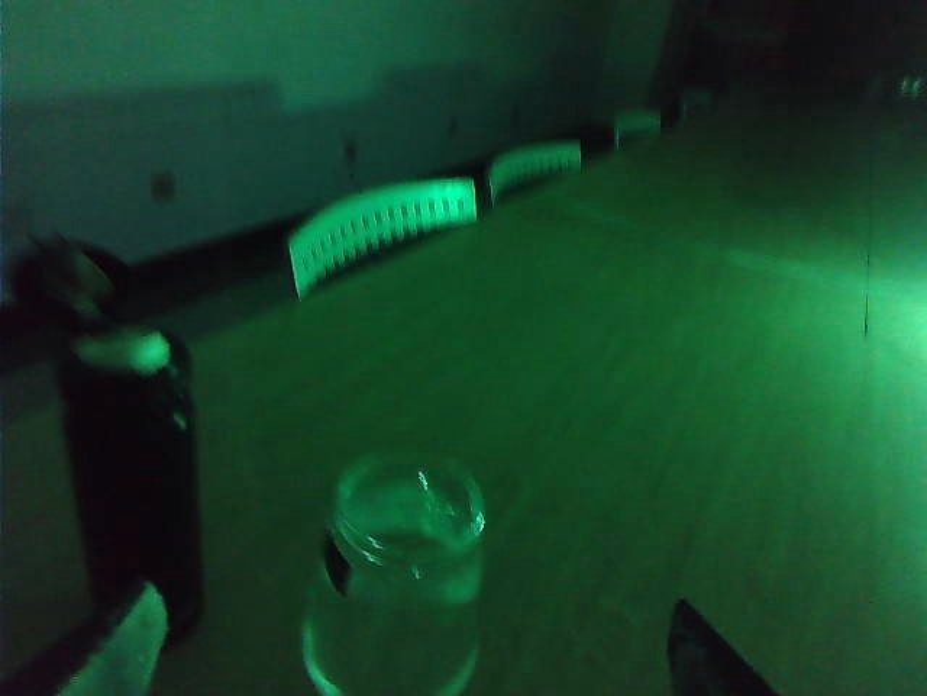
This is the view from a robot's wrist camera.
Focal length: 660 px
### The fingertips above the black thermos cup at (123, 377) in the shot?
No

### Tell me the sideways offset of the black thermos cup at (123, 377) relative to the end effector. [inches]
Left 6.7 in

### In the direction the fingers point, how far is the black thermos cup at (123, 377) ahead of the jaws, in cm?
21.1 cm

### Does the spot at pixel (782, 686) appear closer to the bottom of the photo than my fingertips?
Yes

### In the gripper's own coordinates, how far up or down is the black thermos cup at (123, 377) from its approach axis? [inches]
Down 4.2 in

